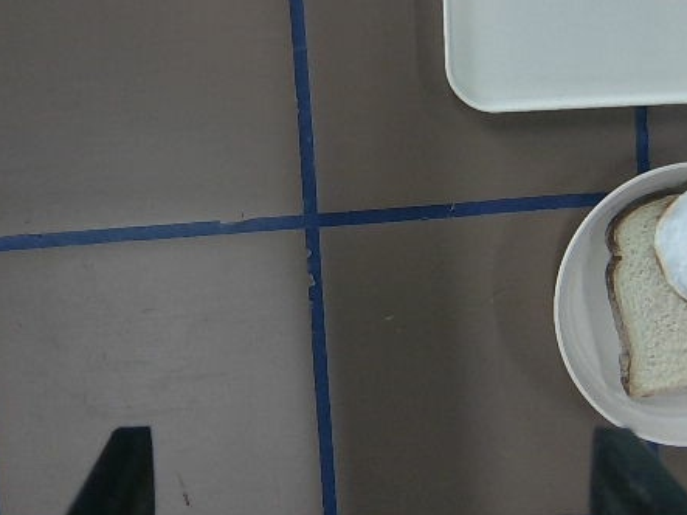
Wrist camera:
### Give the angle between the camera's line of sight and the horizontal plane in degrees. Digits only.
80

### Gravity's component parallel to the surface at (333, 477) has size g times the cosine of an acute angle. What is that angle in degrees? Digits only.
90

